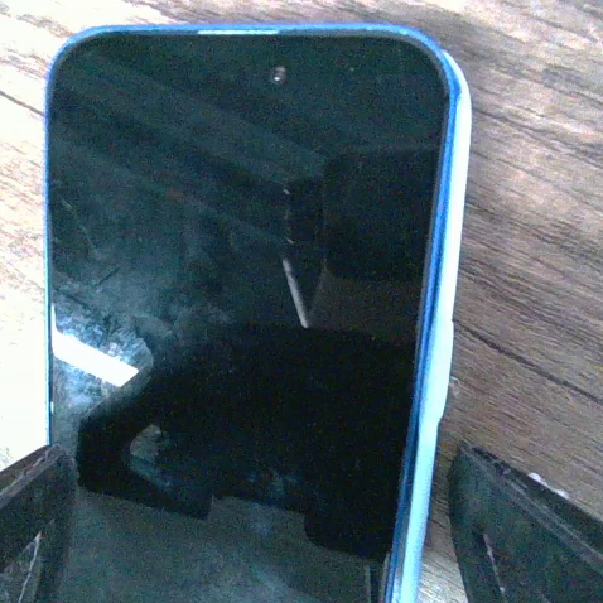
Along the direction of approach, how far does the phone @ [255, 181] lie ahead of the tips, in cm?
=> 1.4 cm.
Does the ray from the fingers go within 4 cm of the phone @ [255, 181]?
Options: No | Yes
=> No
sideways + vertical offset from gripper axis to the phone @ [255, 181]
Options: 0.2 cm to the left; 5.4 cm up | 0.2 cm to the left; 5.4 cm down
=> 0.2 cm to the left; 5.4 cm up
